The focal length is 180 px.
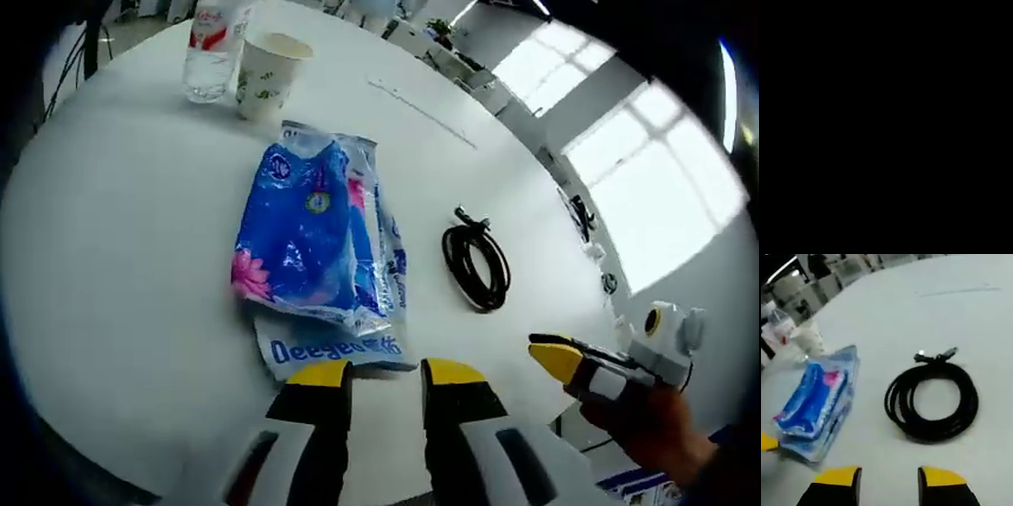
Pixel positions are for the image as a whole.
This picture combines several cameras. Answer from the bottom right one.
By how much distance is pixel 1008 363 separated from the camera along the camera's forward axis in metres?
0.201

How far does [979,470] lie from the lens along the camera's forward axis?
0.136m

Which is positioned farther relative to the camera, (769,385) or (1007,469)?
(769,385)

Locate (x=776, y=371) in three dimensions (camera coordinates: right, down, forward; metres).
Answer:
(-0.334, -0.027, 0.477)

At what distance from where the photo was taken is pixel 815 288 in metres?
3.189

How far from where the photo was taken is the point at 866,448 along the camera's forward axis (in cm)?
19.8

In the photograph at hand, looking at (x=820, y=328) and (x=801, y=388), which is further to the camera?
(x=820, y=328)

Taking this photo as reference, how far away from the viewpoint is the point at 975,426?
16.7cm

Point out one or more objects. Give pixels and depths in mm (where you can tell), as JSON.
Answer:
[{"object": "pack", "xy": [819, 401], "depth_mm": 263}, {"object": "cable", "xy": [931, 401]}]

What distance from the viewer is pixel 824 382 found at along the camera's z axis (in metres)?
0.291

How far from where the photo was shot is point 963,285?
1.370 feet

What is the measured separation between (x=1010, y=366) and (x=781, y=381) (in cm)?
48.0

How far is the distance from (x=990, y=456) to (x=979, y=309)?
286 millimetres

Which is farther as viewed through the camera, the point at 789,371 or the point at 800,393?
the point at 789,371

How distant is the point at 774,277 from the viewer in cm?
347.4

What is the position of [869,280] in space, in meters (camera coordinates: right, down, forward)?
(-0.090, -0.532, 0.865)

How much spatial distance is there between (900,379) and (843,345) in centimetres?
21.7

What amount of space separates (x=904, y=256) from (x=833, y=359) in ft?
8.120
